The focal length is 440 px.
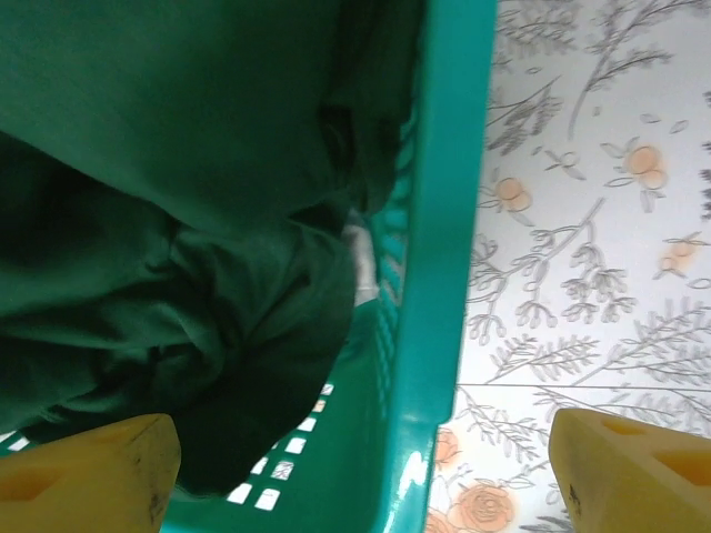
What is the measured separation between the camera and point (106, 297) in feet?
0.49

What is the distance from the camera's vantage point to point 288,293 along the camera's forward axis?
0.574ft

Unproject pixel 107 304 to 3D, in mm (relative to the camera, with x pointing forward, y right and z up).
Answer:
(149, -87, -13)

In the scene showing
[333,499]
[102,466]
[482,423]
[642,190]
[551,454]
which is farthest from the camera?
[482,423]

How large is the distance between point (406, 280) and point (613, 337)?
13.9 cm

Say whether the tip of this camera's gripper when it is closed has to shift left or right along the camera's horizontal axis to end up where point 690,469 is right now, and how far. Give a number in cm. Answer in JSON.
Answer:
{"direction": "right", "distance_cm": 5.4}

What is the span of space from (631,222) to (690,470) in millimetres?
151

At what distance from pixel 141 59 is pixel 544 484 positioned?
24.1 cm

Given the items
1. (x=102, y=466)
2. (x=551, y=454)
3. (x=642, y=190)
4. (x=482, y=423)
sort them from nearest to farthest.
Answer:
(x=102, y=466)
(x=551, y=454)
(x=642, y=190)
(x=482, y=423)

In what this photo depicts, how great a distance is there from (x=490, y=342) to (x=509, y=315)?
16mm

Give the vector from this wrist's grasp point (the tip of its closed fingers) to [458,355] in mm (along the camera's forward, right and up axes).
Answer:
(21, 25, 12)

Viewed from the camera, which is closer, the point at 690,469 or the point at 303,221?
the point at 690,469

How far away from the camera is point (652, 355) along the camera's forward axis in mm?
198

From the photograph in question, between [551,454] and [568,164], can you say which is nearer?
[551,454]

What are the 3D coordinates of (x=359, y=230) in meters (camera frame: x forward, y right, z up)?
(0.219, 0.000, 0.018)

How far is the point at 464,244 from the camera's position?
11.1cm

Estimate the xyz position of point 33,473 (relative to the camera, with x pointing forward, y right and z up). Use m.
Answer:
(0.070, -0.053, -0.034)

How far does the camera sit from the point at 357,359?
0.23 meters

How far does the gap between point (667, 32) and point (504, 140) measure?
0.257 ft

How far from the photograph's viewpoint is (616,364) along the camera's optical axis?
20.2cm

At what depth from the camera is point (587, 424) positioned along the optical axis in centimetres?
8.0

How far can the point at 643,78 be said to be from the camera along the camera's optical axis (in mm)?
188

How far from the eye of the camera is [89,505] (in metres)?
0.07

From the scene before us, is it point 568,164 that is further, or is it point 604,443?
point 568,164

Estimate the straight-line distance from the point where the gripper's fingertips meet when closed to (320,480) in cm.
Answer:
7.8

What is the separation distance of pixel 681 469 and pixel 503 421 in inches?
5.99

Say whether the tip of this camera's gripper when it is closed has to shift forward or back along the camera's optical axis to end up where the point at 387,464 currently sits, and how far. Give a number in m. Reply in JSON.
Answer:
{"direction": "forward", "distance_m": 0.030}
